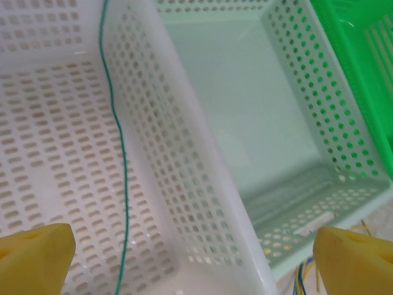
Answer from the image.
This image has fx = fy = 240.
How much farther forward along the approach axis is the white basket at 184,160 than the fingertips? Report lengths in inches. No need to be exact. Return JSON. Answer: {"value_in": 5}
